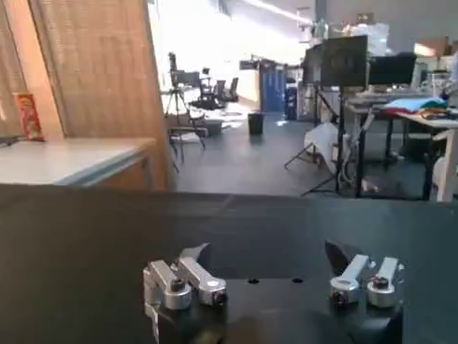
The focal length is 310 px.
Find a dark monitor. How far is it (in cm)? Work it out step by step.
Location: (393, 68)
Edge pixels: (393, 56), (393, 84)
Apparent span = 84 - 56 = 28 px
Actual span: about 36.2 cm
Depth = focal length * actual span / apparent span = 310 * 36.2 / 28 = 400.8 cm
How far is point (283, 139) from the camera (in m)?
5.058
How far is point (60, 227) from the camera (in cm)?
55.1
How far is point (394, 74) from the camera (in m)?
3.966
